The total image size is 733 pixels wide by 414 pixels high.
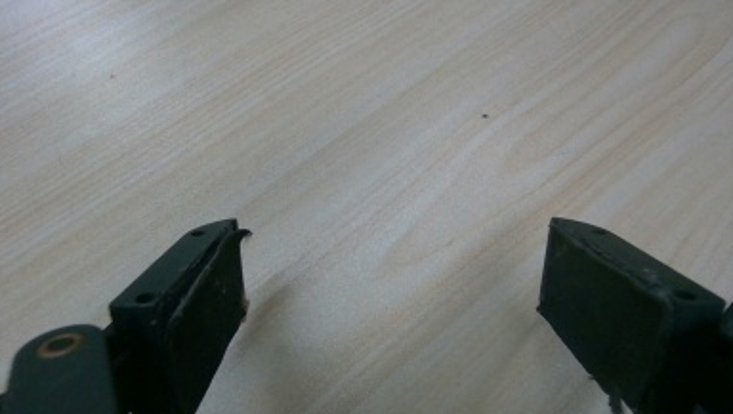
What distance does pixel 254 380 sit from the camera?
105 mm

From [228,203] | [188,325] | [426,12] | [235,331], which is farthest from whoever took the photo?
[426,12]

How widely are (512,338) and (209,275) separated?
0.079 metres

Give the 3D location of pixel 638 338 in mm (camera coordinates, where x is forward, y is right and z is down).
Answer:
(67, 44, 21)

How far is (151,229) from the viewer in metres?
0.123

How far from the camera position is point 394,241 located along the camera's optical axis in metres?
0.122

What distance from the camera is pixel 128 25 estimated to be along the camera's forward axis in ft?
0.528

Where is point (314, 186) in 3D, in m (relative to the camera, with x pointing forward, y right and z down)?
(0.130, -0.016, -0.007)

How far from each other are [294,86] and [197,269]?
0.296ft

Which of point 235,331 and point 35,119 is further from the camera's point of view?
point 35,119

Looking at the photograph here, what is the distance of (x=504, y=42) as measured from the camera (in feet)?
0.511

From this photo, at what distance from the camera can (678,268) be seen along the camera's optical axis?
118 mm

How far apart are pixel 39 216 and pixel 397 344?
11.5 centimetres

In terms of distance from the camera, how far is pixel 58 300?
0.374 ft

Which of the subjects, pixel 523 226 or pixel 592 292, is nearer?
pixel 592 292

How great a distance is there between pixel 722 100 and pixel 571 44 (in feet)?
0.174

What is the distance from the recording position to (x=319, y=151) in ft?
0.444

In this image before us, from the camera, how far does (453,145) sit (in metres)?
0.136

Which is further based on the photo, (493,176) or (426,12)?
(426,12)

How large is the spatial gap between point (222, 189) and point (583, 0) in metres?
0.156

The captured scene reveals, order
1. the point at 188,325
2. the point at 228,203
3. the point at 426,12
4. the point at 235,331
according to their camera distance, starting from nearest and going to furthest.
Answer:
the point at 188,325 < the point at 235,331 < the point at 228,203 < the point at 426,12

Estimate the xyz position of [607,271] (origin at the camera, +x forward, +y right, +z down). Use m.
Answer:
(0.073, 0.042, 0.011)

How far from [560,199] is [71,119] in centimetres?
16.5
